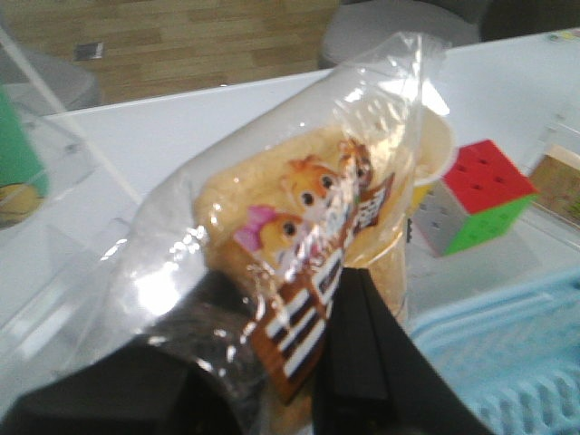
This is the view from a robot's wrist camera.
When you look at this picture and think about how far things are from the camera, which would you say is nearer, point [425, 290] or point [221, 43]? That's point [425, 290].
closer to camera: point [550, 418] or point [424, 320]? Point [424, 320].
Now find how far point [340, 160] is from point [294, 236]. Use centimeters. roughly 2.9 cm
Depth reading at point [340, 160] in centimeters? Its depth is about 11.5 cm.
